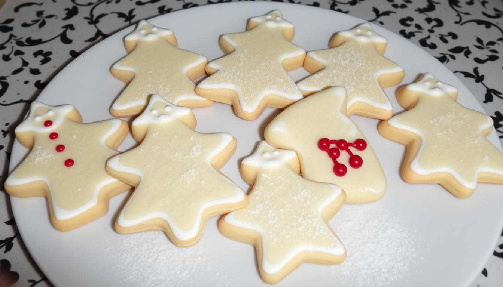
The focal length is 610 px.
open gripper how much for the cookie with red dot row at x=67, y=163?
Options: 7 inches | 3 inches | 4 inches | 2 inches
3 inches

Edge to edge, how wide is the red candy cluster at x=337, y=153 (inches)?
1 inch

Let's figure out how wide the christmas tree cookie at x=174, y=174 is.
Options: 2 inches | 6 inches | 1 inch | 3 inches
3 inches

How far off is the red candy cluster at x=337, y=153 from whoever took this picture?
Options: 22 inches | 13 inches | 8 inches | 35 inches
13 inches

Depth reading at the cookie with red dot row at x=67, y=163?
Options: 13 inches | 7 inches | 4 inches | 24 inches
13 inches

